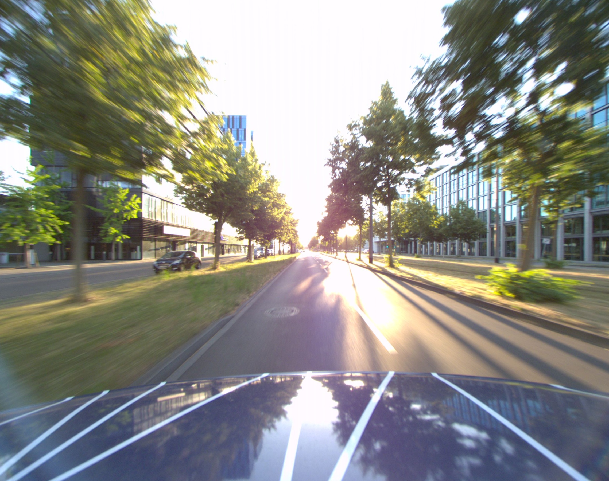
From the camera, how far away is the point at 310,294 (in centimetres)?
878

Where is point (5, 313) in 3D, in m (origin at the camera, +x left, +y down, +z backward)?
(7.52, 1.84, -6.22)

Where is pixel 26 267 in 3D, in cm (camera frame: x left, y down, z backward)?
(2257, 223, -2021)

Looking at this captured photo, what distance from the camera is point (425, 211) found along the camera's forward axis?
113ft

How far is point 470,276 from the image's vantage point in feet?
42.3

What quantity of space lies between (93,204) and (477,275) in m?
37.9

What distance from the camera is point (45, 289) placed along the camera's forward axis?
33.7 feet

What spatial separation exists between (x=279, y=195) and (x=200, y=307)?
66.5 feet

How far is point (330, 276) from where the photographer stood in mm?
14806

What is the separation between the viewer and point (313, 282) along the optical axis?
12476mm

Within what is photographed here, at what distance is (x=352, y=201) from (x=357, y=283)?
17.7 m

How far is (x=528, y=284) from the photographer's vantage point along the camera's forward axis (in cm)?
603

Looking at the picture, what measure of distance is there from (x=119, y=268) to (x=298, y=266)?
578 inches

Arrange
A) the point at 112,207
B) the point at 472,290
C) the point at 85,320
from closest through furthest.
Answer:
the point at 85,320 → the point at 472,290 → the point at 112,207

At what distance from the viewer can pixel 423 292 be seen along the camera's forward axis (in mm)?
8665

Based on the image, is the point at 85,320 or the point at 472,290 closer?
the point at 85,320

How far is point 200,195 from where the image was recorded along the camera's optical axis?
602 inches

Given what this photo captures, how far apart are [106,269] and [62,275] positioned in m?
3.61

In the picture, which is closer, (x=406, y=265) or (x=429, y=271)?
(x=429, y=271)

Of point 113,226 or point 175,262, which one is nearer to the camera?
point 175,262

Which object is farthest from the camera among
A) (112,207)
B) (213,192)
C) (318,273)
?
(112,207)

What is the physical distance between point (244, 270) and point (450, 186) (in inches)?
2782

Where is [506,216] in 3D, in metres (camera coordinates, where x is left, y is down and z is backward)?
(-41.36, -4.89, -49.08)
